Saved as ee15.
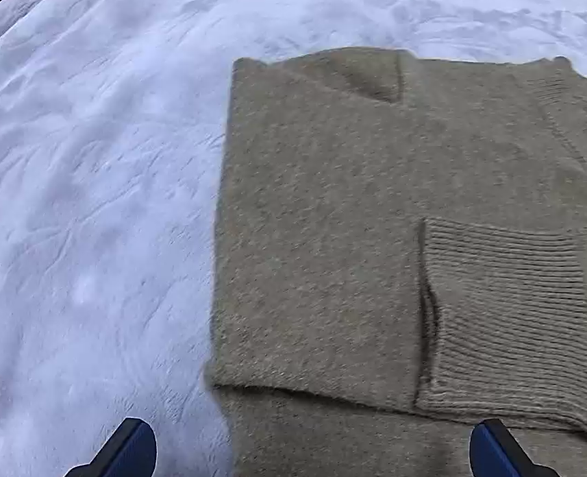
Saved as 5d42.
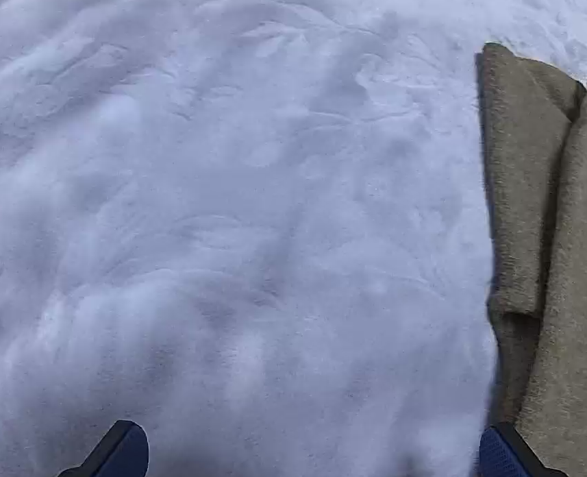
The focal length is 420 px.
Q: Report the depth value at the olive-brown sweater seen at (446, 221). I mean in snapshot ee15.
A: 17.1 cm
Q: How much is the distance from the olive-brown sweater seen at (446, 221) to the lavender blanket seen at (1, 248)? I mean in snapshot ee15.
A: 20.4 cm
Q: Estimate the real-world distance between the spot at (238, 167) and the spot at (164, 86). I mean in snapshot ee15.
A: 7.4 cm
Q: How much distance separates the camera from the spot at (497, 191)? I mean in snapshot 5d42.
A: 18.3 cm
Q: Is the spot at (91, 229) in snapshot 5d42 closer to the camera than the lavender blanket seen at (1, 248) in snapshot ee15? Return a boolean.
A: true
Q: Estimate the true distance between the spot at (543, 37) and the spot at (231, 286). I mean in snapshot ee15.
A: 27.0 cm
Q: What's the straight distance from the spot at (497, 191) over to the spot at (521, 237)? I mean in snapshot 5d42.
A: 2.4 cm
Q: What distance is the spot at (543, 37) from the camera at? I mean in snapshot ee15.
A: 23.8 cm
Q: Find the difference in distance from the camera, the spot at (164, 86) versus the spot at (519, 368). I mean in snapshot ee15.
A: 7.0 cm
